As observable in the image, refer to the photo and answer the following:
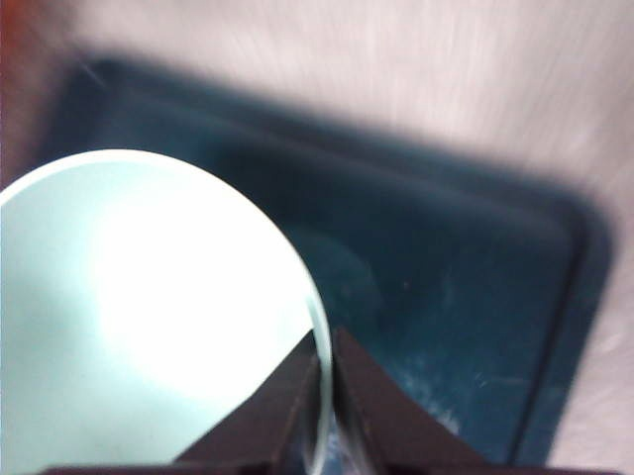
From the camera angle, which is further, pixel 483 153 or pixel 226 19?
pixel 226 19

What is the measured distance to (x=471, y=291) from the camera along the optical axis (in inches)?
7.37

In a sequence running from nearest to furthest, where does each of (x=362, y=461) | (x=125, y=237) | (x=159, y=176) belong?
1. (x=362, y=461)
2. (x=159, y=176)
3. (x=125, y=237)

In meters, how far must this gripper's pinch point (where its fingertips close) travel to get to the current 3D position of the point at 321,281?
0.08

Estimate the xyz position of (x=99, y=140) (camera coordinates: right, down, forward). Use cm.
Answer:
(-11.3, -4.8, 22.6)

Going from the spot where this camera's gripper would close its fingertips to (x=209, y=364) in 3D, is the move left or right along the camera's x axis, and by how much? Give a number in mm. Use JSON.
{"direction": "left", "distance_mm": 44}

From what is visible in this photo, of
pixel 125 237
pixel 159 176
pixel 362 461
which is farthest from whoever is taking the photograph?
pixel 125 237

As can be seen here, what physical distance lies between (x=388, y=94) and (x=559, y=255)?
100 mm

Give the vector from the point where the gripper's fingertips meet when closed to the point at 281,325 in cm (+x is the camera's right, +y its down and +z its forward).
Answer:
(-1.6, 0.1, 3.0)

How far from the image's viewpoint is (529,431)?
177 millimetres

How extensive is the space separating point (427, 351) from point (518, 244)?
5.8cm

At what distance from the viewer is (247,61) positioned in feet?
0.71

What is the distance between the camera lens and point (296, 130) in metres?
0.21

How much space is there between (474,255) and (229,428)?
0.14m

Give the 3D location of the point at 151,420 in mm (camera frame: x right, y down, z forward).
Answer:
(-63, 67, 162)

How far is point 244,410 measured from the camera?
81 mm

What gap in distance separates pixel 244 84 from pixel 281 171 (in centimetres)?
4.7

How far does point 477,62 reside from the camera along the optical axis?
19.7 centimetres

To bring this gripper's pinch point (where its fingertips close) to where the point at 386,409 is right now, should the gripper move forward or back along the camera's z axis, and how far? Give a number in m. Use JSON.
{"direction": "back", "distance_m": 0.043}

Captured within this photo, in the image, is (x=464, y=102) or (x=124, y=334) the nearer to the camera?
(x=124, y=334)

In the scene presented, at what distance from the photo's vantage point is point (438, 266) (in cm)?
19.0

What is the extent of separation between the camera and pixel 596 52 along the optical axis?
188mm

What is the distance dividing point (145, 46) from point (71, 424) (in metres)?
0.17

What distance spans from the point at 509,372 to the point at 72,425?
16.4 cm

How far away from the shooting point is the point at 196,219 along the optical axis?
0.486 ft

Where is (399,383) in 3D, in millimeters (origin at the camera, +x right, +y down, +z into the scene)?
(32, 62, 189)

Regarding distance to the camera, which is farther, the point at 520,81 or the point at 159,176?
the point at 520,81
